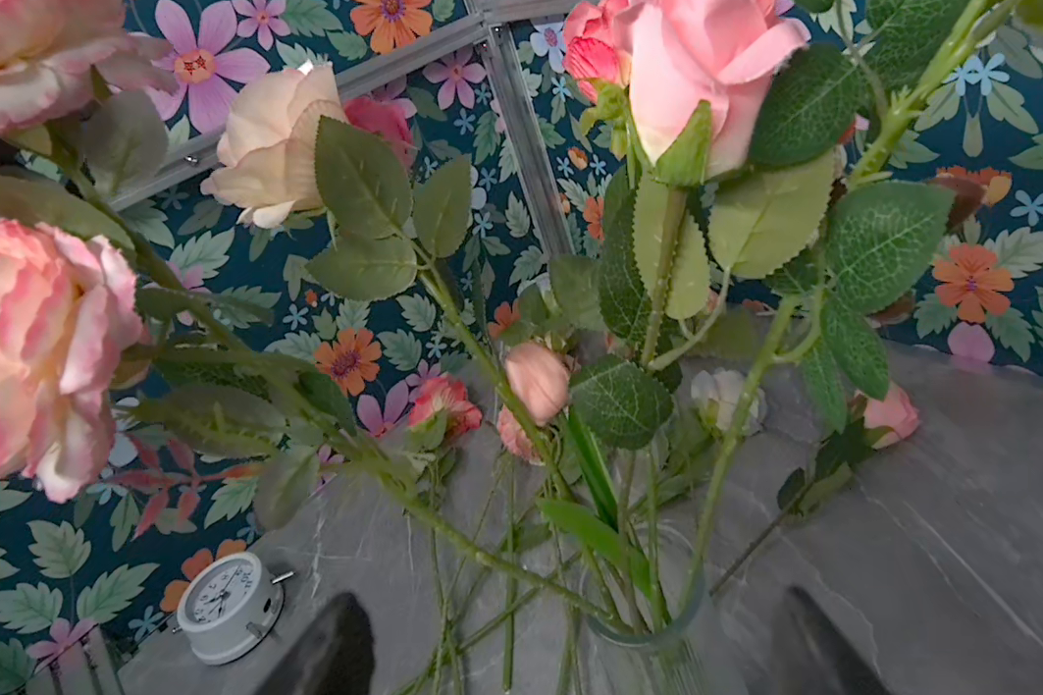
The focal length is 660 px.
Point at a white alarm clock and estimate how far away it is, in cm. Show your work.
Location: (228, 614)
Opposite edges: (199, 573), (258, 642)
Size in pixels = sqrt((258 - 199)^2 + (642 - 573)^2) = 91 px
Real size ≈ 9.3 cm
Distance from the camera = focal length * real size / size in pixels = 660 * 9.3 / 91 = 67.5 cm
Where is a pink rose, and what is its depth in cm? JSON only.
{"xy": [25, 327], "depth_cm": 15.9}
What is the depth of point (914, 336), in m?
0.70
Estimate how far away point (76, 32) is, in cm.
15.7
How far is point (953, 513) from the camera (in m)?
0.54
